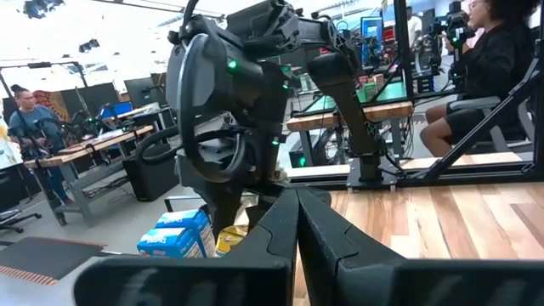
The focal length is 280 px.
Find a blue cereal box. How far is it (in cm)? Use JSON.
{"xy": [165, 242], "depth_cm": 38.4}
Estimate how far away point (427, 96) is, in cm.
176.0
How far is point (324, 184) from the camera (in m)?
0.80
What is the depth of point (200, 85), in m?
0.22
